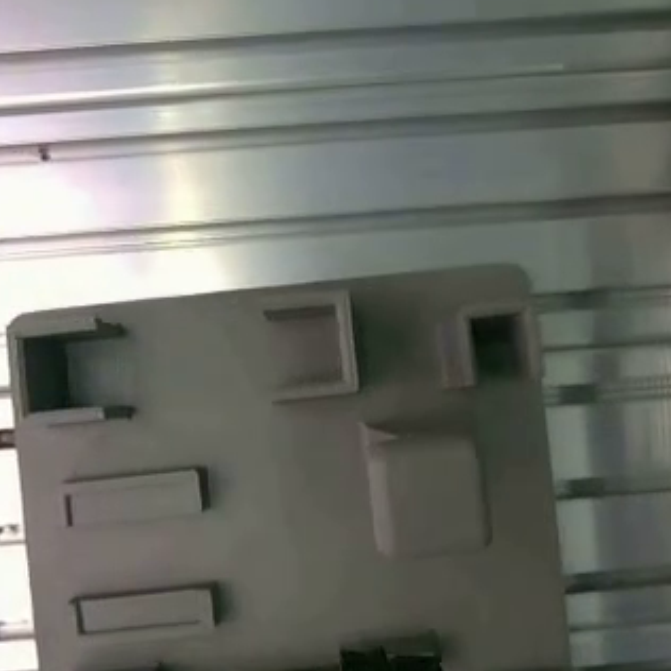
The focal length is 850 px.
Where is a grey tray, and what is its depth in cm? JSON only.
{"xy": [277, 485], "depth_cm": 34.4}
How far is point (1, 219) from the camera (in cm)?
35.2
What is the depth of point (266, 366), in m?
0.345
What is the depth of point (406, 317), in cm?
34.8
